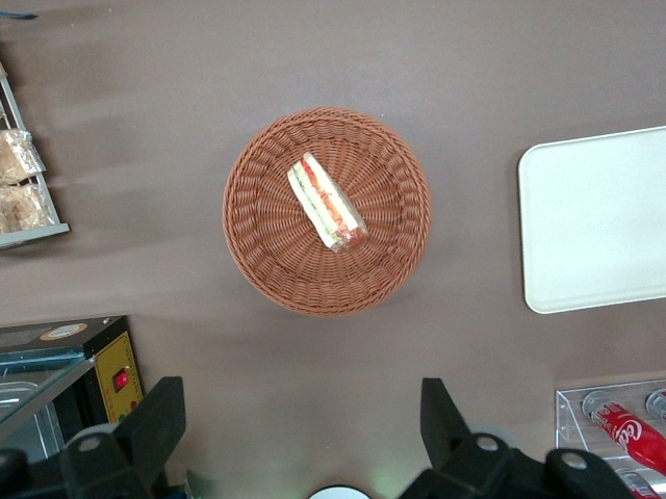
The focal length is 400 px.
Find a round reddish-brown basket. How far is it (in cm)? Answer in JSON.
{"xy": [278, 252], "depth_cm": 61.9}
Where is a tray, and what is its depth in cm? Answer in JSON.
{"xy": [593, 192], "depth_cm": 60.9}
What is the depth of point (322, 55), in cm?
57.2
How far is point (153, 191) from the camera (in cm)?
61.3
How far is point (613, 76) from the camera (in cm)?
57.6
